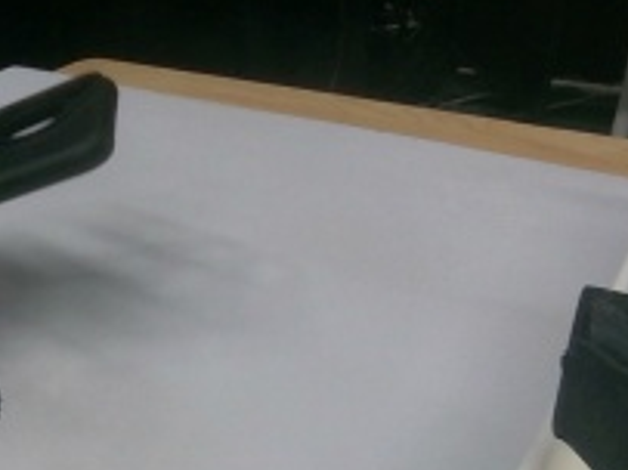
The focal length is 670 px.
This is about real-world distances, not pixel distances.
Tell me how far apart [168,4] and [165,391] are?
1.416 meters

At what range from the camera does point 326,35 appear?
61.43 inches

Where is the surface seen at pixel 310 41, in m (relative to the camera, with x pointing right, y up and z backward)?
(-0.015, 0.434, -1.568)

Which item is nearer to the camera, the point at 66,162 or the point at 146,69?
the point at 66,162

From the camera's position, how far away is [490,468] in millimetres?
234

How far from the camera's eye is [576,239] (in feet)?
1.154

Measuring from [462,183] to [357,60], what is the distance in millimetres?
1303

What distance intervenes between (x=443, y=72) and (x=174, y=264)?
192.2 cm

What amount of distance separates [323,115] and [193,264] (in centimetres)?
24.3

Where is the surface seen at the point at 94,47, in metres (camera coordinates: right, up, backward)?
(-0.515, 0.439, -1.543)

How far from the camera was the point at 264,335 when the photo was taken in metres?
0.292

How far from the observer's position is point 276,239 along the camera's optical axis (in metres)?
0.358

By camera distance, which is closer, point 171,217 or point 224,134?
point 171,217

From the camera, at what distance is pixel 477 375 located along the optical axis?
271 mm

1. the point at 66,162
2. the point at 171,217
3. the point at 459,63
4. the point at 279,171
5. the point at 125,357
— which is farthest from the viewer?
the point at 459,63

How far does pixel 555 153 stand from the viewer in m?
0.476

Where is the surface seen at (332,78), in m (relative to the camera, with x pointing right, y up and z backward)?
(0.035, 0.358, -1.604)

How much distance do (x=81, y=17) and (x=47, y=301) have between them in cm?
132.7

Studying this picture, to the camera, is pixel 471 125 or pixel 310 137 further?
pixel 471 125

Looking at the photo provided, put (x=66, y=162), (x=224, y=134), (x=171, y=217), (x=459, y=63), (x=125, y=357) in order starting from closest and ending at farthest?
(x=66, y=162), (x=125, y=357), (x=171, y=217), (x=224, y=134), (x=459, y=63)

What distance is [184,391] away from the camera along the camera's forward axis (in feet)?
0.864

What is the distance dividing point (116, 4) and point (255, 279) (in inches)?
54.12

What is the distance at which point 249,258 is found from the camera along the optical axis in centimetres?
34.4
